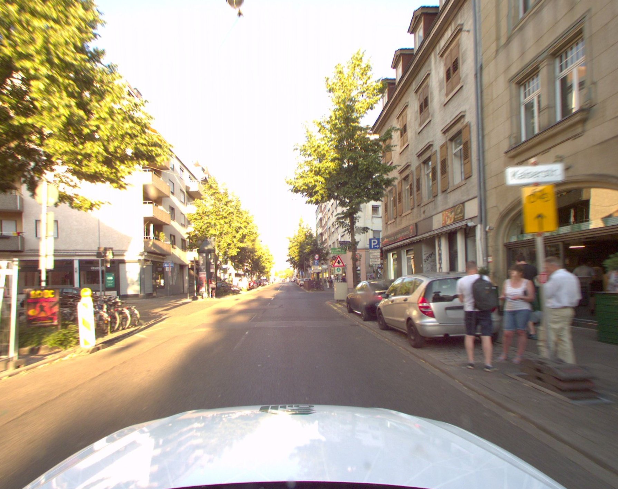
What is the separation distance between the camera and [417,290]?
742 cm

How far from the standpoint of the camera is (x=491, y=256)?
12.1 metres

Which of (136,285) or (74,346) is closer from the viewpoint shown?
(74,346)

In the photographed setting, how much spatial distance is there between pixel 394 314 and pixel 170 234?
3120 centimetres

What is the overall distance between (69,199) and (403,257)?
17228mm

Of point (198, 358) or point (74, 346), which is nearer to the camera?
point (198, 358)

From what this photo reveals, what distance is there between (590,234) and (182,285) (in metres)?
38.1

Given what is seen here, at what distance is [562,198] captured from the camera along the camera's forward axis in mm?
12668

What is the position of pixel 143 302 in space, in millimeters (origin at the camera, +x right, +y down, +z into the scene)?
(-12970, 4474, 24832)

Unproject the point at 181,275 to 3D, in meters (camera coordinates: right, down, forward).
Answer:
(-15.72, 3.75, 39.43)

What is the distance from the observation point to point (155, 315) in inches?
593

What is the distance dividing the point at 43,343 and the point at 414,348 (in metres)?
8.37

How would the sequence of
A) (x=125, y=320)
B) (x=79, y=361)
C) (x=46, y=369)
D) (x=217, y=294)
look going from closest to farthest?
(x=46, y=369), (x=79, y=361), (x=125, y=320), (x=217, y=294)

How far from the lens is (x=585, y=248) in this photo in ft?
41.4

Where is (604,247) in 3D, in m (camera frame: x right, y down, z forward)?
(10.26, 0.19, 12.67)

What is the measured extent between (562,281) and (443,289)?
7.09 feet

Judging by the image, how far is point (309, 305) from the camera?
62.4 ft

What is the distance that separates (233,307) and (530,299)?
1548 cm

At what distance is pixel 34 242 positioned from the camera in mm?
24166

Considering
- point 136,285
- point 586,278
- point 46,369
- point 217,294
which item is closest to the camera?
point 46,369

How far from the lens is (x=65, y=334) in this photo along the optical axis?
7535 millimetres

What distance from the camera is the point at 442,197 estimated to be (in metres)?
15.9

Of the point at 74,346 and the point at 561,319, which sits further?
the point at 74,346
